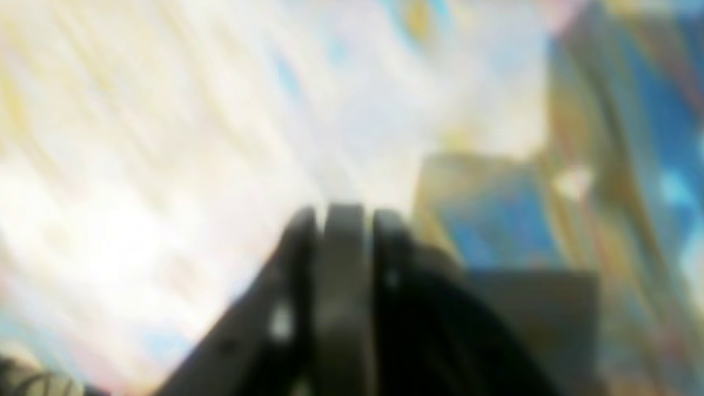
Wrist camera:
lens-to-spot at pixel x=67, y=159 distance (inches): 7.5
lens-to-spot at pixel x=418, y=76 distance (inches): 7.3
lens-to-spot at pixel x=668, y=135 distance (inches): 7.3
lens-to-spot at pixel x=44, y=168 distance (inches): 7.5
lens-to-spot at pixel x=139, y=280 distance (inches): 7.6
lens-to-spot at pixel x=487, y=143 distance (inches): 7.4
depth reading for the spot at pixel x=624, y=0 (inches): 7.2
